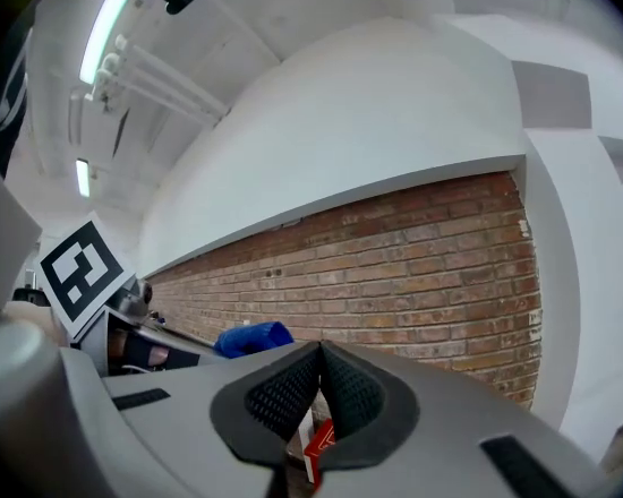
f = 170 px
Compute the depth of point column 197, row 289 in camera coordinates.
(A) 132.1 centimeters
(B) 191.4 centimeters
A
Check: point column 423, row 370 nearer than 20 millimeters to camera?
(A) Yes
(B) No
B
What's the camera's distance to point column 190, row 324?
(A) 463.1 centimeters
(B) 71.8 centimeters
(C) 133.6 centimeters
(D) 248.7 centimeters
C
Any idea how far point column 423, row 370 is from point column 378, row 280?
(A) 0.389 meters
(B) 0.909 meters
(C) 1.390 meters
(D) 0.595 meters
D
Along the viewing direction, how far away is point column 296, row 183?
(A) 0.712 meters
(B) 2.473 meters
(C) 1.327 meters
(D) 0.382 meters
A
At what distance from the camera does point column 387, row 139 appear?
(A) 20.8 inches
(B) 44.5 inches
A
